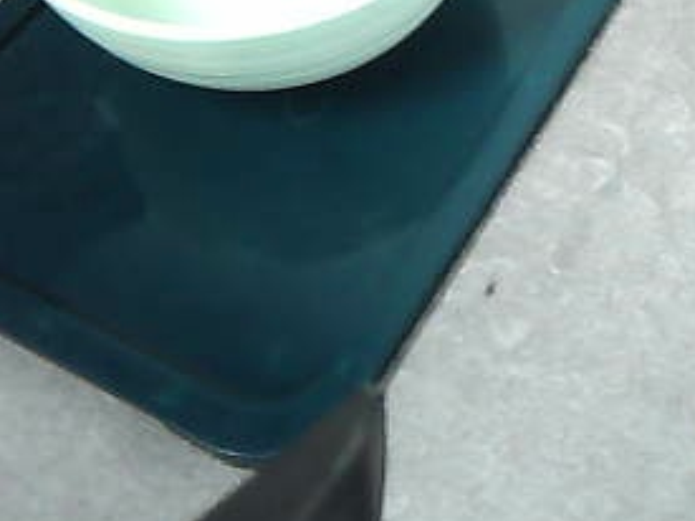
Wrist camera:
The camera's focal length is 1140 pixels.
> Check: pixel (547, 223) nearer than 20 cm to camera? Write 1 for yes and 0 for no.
0
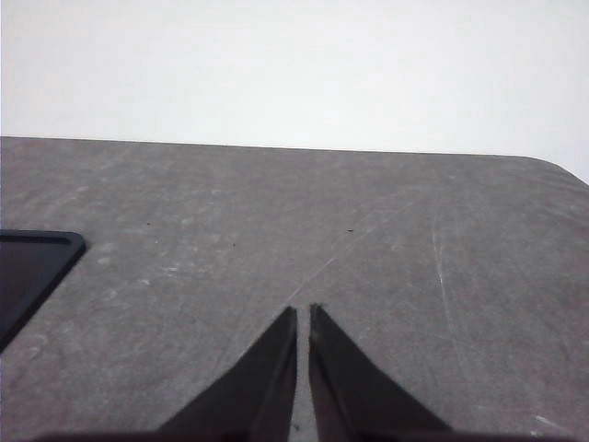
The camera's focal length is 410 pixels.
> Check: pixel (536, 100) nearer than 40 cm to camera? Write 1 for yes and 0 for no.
0
